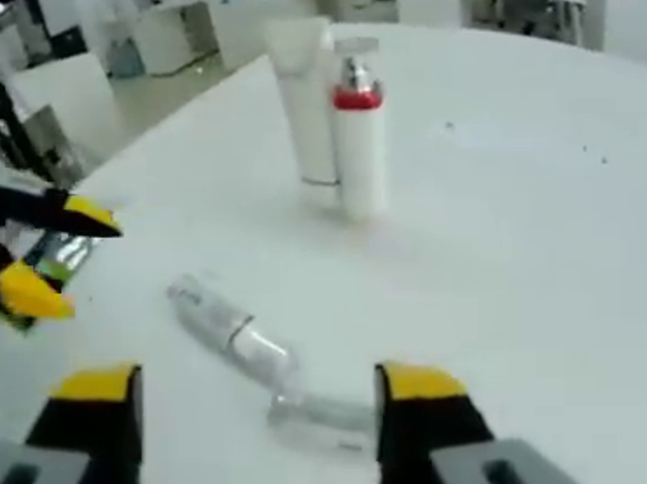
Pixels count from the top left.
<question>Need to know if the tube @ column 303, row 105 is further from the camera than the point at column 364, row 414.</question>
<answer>yes</answer>
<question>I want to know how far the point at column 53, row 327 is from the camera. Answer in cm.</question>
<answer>28.8 centimeters</answer>
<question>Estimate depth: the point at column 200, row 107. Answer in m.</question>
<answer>0.617 meters</answer>
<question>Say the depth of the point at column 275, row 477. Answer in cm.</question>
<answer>19.9 centimeters</answer>
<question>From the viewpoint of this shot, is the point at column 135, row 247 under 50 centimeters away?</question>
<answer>yes</answer>
